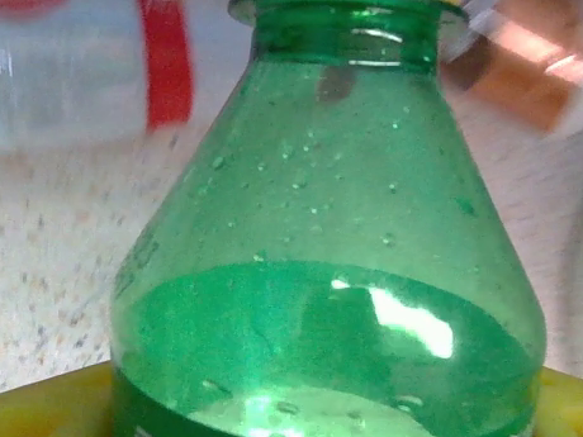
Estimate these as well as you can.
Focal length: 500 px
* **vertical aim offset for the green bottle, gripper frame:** up 4 centimeters
